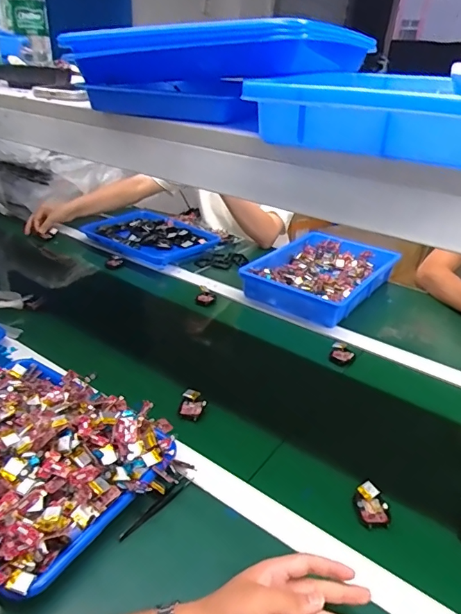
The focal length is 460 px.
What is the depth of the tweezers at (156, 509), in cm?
55.8
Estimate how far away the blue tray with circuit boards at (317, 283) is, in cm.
108.7
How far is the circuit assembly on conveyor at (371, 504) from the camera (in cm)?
56.4
